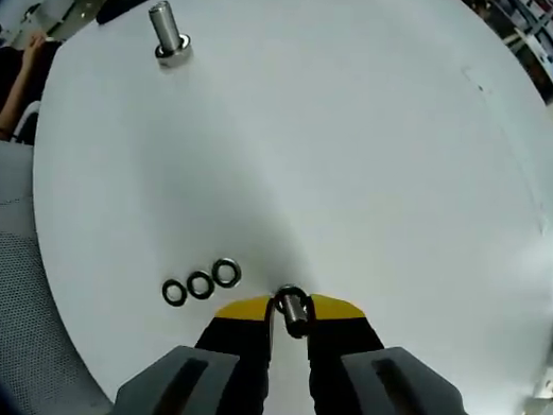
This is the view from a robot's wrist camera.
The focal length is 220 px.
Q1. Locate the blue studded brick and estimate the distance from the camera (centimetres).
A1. no blue studded brick in view

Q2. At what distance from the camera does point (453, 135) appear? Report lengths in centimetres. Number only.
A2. 16.9

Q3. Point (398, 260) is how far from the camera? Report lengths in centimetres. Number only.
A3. 14.3

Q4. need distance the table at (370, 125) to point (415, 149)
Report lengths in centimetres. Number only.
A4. 4.6

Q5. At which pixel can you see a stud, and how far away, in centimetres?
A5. (168, 32), 13.2 cm

